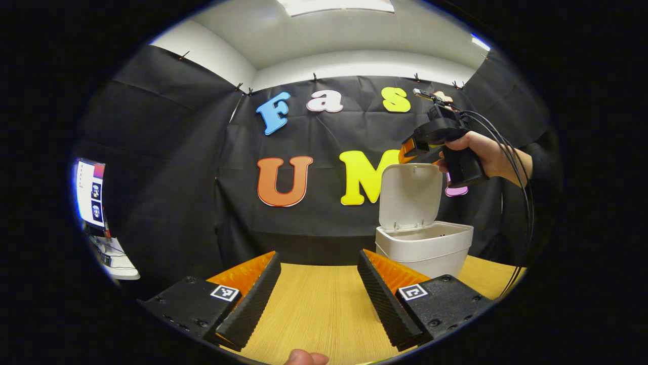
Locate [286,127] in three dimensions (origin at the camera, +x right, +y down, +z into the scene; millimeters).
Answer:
(-207, -382, 871)

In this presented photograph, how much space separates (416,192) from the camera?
1.321 feet

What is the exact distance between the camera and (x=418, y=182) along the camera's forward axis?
1.314 ft

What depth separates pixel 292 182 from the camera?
79.7 centimetres

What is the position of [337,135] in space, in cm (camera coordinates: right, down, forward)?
(8.1, -30.4, 82.3)

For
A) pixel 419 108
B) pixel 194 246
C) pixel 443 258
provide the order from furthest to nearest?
pixel 419 108, pixel 194 246, pixel 443 258

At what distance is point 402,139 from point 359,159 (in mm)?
293

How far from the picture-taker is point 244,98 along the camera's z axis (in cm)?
90.9

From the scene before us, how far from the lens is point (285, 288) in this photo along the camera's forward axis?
1.452ft

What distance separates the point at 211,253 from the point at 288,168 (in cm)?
66.8

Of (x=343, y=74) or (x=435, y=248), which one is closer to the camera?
(x=435, y=248)

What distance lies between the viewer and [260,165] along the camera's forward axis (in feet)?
2.714

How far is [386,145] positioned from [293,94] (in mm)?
698

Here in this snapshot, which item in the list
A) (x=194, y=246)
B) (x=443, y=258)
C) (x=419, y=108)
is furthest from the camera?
(x=419, y=108)

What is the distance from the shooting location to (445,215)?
2.111 ft

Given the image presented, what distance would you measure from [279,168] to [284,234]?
0.382 metres

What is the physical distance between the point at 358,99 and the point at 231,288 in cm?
106.2

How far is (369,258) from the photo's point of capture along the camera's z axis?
0.135 metres

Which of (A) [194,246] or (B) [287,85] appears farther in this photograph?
(B) [287,85]

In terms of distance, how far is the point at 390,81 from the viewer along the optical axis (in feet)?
2.719

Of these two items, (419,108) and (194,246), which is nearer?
(194,246)

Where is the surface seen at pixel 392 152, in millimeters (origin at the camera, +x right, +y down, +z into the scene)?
(361, -191, 768)

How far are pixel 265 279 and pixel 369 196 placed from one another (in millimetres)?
699
